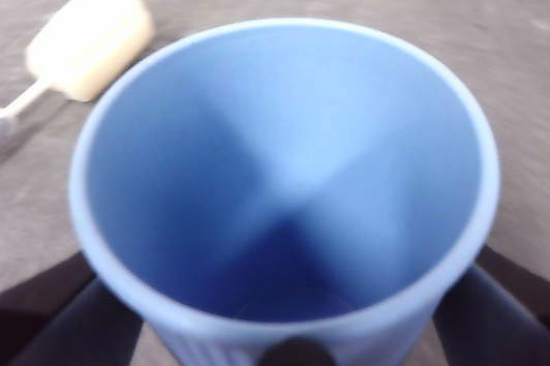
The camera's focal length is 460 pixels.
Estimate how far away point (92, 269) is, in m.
0.091
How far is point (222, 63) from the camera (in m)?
0.111
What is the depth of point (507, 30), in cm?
31.1
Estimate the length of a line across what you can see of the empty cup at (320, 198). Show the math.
Real span ≈ 6.8 cm
Endpoints: (69, 198), (497, 198)
Span in pixels = 497 - 69 = 428 px
